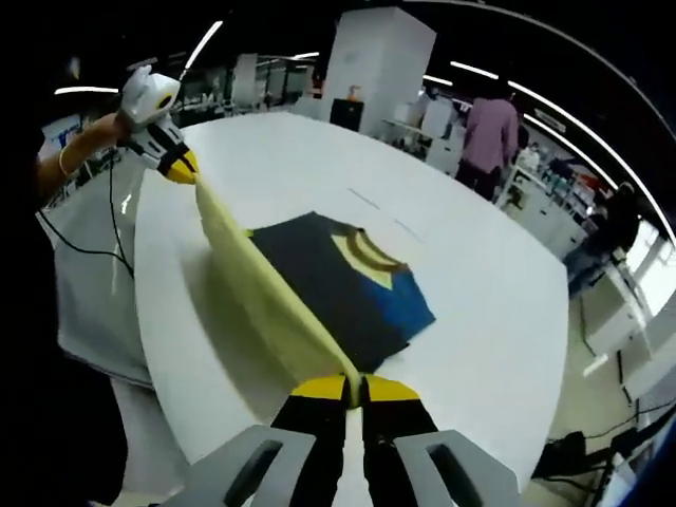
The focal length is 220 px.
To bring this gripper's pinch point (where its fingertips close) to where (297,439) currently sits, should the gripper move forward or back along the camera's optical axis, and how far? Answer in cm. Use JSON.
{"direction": "back", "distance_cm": 7.3}

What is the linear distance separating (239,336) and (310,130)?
1.212 meters

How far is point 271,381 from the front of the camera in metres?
0.235

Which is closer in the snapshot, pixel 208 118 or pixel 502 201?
pixel 502 201

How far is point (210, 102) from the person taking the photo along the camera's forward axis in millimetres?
3089

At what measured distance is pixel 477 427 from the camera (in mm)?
222

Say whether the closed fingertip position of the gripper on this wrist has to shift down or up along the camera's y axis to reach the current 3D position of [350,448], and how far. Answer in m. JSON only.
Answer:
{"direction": "down", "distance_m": 0.144}

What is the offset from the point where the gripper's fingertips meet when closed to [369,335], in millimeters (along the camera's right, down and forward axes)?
(14, 32, 168)

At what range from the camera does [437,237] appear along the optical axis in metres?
0.522

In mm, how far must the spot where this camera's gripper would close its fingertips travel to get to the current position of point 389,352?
168

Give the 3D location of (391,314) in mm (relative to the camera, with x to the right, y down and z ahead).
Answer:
(61, 64, 329)

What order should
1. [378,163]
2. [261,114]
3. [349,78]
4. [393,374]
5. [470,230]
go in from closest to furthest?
1. [393,374]
2. [470,230]
3. [378,163]
4. [261,114]
5. [349,78]

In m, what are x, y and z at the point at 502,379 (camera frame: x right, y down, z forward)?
(0.254, 0.181, 0.280)

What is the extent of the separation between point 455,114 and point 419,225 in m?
2.303

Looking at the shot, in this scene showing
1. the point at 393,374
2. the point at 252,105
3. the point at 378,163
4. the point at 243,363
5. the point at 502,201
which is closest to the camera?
the point at 243,363

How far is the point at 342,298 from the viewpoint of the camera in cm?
33.1

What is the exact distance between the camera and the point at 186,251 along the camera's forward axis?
0.340 metres

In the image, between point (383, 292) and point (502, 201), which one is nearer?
point (383, 292)

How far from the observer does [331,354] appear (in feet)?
0.418

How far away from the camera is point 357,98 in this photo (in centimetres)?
226.5

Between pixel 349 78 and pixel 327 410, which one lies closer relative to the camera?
pixel 327 410

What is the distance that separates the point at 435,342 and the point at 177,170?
0.450 m

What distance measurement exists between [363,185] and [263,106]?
5.305m

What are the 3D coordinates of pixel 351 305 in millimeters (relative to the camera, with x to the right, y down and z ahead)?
(1, 50, 325)

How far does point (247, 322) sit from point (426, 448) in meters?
0.286

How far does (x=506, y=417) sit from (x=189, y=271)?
574 mm

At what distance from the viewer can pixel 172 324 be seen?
0.245 m
